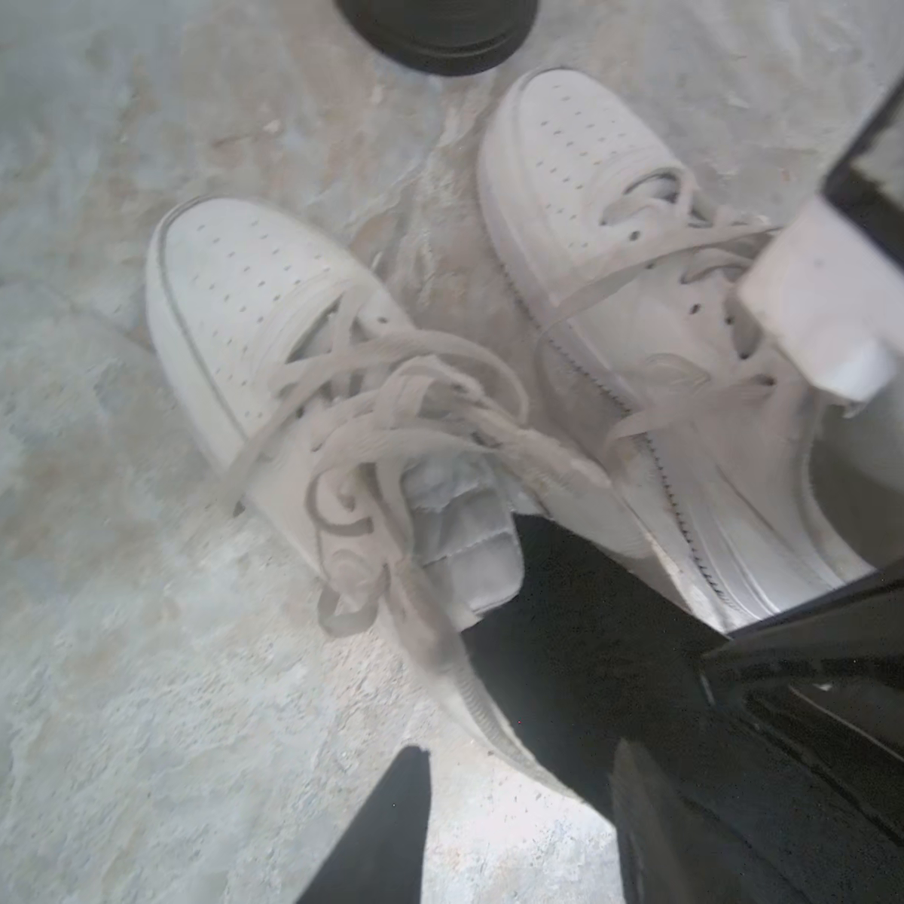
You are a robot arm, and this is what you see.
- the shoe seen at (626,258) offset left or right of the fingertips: 3.8 centimeters to the right.
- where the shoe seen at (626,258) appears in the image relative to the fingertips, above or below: Above.
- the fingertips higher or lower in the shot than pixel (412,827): Higher.
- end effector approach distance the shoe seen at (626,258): 14.4 centimeters.
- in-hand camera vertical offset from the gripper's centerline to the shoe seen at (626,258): 7.0 centimeters up.
